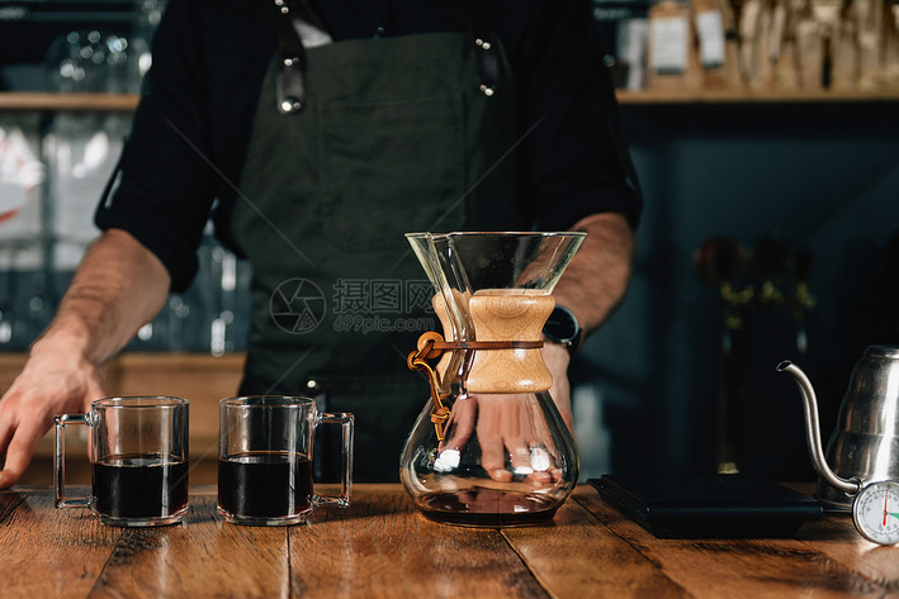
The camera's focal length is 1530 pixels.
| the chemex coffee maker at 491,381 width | 105 millimeters |
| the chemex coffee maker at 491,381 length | 214 millimeters |
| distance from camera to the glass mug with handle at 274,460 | 1123 millimeters |
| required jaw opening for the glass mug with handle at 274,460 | 102 millimeters |
